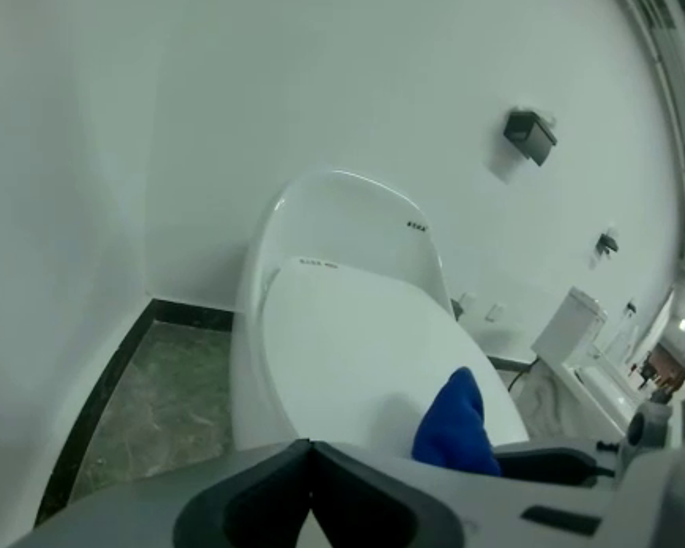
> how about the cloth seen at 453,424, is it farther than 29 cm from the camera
Nope.
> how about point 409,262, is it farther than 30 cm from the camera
Yep.
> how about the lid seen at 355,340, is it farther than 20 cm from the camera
Yep.
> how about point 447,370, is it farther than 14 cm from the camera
Yep.
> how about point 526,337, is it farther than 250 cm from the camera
Nope.
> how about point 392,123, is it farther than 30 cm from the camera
Yep.
